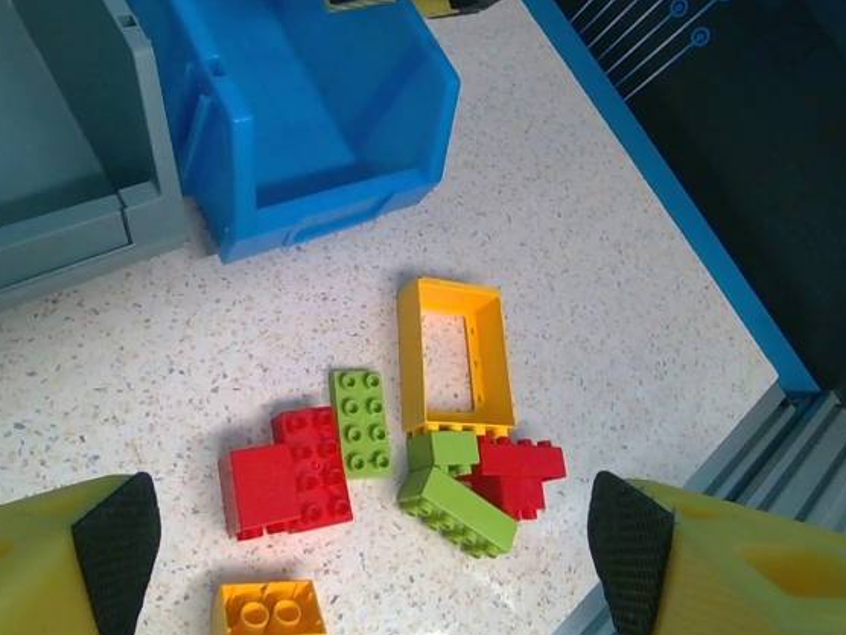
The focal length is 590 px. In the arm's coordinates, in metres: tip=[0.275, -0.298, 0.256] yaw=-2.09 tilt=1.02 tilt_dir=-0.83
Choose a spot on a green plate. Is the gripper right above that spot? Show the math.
Green plate: at (364, 421)
Where the gripper would land: (158, 561)
Offset right in the picture: about 0.104 m
Offset up in the picture: about 0.080 m
Picture right, in the arm's axes = (cos(yaw), sin(yaw)) = (cos(-2.09), sin(-2.09)) = (-0.496, -0.868)
Picture up, in the arm's axes = (-sin(yaw), cos(yaw)) = (0.868, -0.496)
Move = offset right * picture right + offset up * picture up = 0.104 * (-0.496, -0.868) + 0.080 * (0.868, -0.496) = (0.018, -0.130) m
Target = tip + move = (0.275, -0.298) + (0.018, -0.130) = (0.293, -0.428) m
Length of the move = sqrt(0.018^2 + (-0.130)^2) = 0.131 m
Lined up (within 0.02 m)? 0.131 >= 0.02, so no
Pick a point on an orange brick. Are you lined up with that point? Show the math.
Orange brick: at (271, 615)
Where the gripper would land: (158, 561)
Offset right in the picture: about 0.053 m
Offset up in the picture: about -0.023 m
Picture right, in the arm's axes = (cos(yaw), sin(yaw)) = (cos(-2.09), sin(-2.09)) = (-0.496, -0.868)
Picture up, in the arm's axes = (-sin(yaw), cos(yaw)) = (0.868, -0.496)
Move = offset right * picture right + offset up * picture up = 0.053 * (-0.496, -0.868) + (-0.023) * (0.868, -0.496) = (-0.046, -0.035) m
Target = tip + move = (0.275, -0.298) + (-0.046, -0.035) = (0.229, -0.333) m
Length of the move = sqrt((-0.046)^2 + (-0.035)^2) = 0.058 m
Lined up (within 0.02 m)? 0.058 >= 0.02, so no
